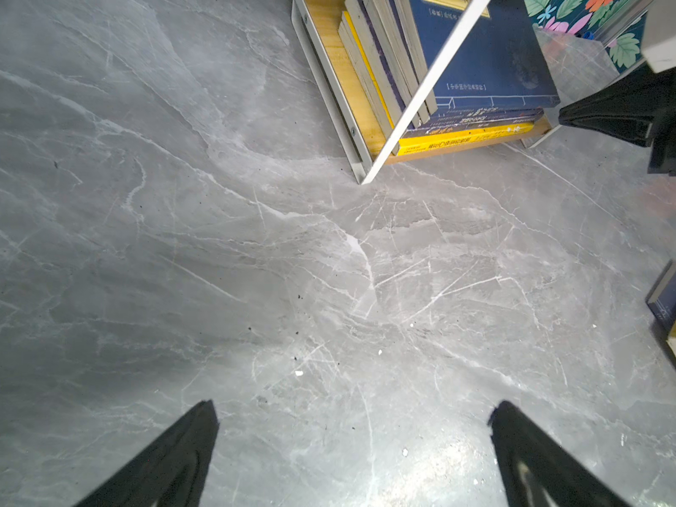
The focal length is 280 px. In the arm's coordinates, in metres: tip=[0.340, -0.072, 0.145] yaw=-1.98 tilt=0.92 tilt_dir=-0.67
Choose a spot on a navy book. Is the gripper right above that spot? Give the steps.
Navy book: at (497, 72)
Where the gripper would land: (295, 403)
Offset right in the picture ≈ 0.155 m
Offset up in the picture ≈ 0.264 m
Picture right, in the arm's axes = (cos(yaw), sin(yaw)) = (cos(-1.98), sin(-1.98)) = (-0.398, -0.917)
Picture up, in the arm's axes = (-sin(yaw), cos(yaw)) = (0.917, -0.398)
Move = offset right × picture right + offset up × picture up = 0.155 × (-0.398, -0.917) + 0.264 × (0.917, -0.398) = (0.180, -0.247) m
Target = tip + move = (0.340, -0.072) + (0.180, -0.247) = (0.520, -0.319) m
Length of the move = √(0.180² + (-0.247)²) = 0.306 m
Lined up (within 0.02 m)? 0.306 ≥ 0.02, so no
